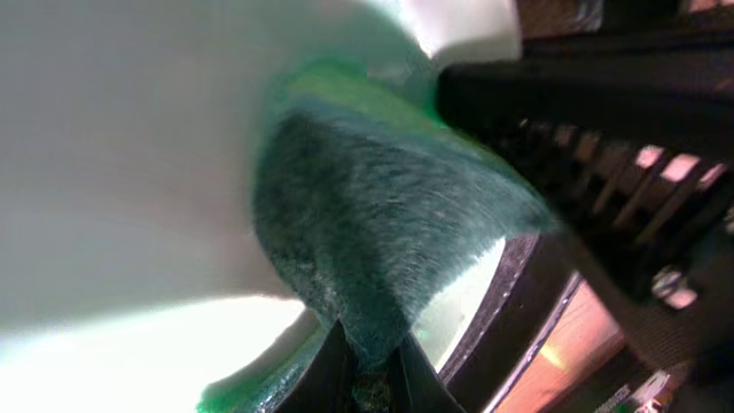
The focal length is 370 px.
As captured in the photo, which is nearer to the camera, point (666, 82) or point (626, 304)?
point (666, 82)

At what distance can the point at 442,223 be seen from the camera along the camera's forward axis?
0.08 m

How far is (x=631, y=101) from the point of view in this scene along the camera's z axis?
5.6cm

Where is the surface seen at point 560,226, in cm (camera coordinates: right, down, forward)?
(4.2, 0.4, 8.2)

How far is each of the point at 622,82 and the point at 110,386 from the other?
0.12 m

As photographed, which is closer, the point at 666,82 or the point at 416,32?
the point at 666,82

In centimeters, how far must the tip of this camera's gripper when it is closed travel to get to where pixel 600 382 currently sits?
31.5

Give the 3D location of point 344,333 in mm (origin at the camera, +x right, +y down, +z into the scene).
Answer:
(-5, 28, 81)

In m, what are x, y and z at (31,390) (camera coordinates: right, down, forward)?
(-0.070, 0.038, 0.077)

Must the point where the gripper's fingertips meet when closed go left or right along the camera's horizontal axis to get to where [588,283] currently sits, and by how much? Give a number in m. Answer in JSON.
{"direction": "right", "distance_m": 0.049}

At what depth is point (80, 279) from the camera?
70 mm

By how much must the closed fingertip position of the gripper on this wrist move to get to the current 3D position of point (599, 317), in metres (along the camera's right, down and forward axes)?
(0.164, 0.044, 0.166)

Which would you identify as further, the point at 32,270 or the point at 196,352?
the point at 196,352

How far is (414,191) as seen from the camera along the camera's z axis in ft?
0.26

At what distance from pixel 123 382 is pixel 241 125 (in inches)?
2.58

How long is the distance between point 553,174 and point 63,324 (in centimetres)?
10.5

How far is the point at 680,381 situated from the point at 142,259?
10.9cm

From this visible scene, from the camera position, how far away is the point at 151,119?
2.55 inches

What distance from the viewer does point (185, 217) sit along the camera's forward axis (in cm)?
7.5

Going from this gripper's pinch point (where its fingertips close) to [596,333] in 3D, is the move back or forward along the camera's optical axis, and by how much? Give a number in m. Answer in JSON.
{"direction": "forward", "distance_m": 0.179}

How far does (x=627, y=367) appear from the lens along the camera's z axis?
1.047ft

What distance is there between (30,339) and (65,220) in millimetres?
26

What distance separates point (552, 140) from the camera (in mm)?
83

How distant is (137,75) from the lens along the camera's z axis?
62 mm

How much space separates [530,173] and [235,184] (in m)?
0.06
